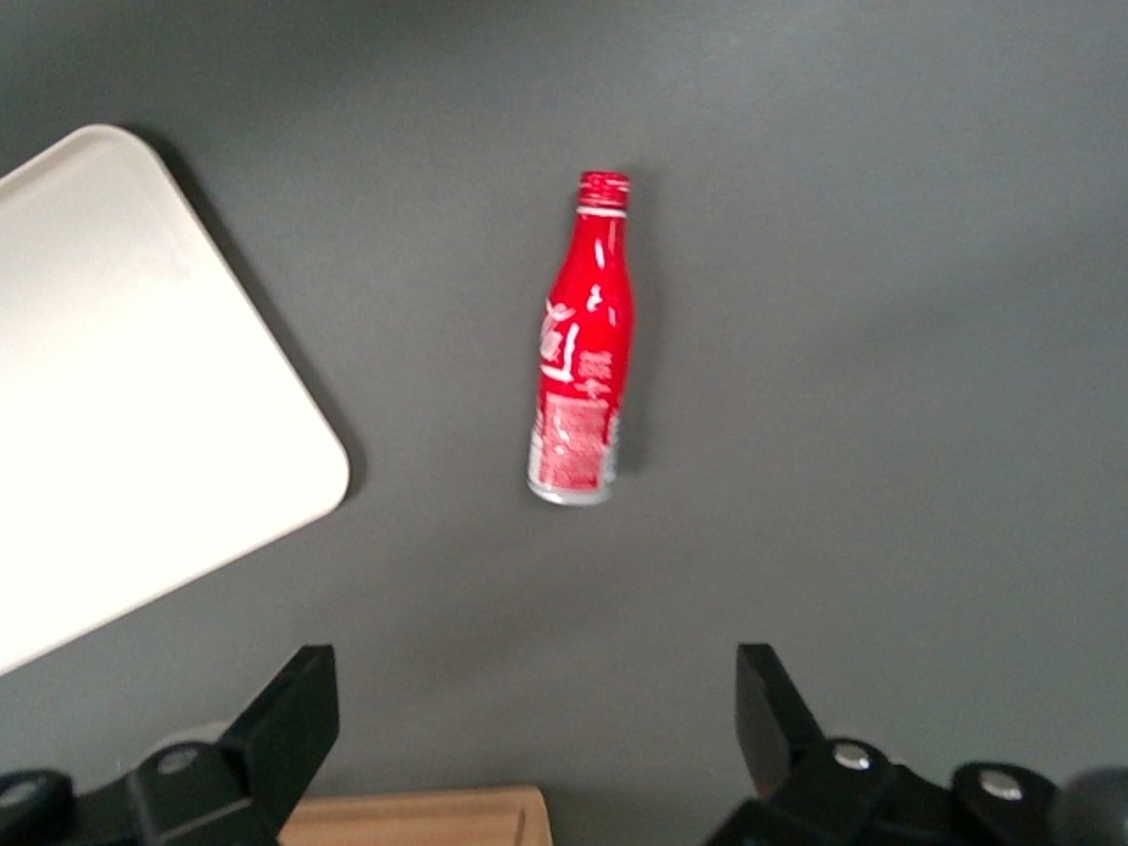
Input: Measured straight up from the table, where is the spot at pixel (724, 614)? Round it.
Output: 0 cm
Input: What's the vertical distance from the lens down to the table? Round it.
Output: 42 cm
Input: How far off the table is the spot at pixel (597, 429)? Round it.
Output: 5 cm
